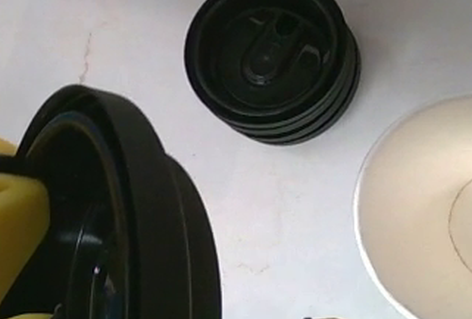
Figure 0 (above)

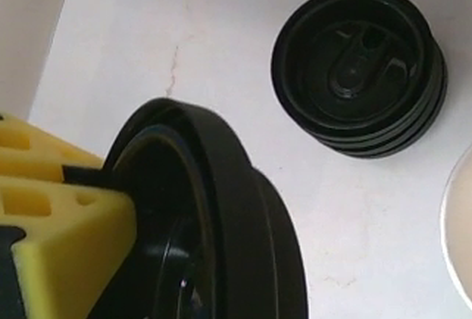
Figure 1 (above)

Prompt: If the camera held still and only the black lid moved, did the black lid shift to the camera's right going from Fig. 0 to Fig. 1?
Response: Yes

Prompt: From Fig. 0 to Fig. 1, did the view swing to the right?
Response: No

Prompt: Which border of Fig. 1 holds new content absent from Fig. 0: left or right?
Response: Left

